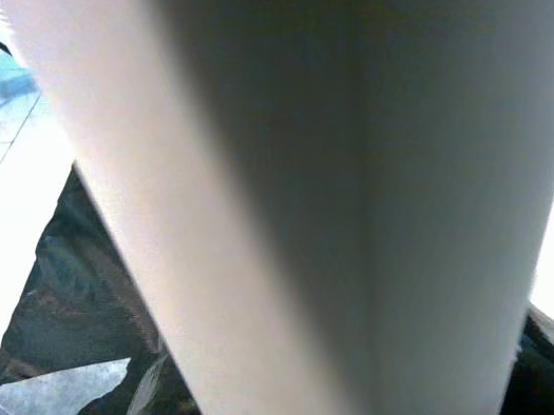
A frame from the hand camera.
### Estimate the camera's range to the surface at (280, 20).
1.5 inches

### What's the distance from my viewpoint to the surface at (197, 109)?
1.7 inches

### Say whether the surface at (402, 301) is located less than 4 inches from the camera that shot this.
yes

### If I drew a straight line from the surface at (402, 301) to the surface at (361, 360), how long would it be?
0.4 inches

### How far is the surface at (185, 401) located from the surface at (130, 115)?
1.6 inches

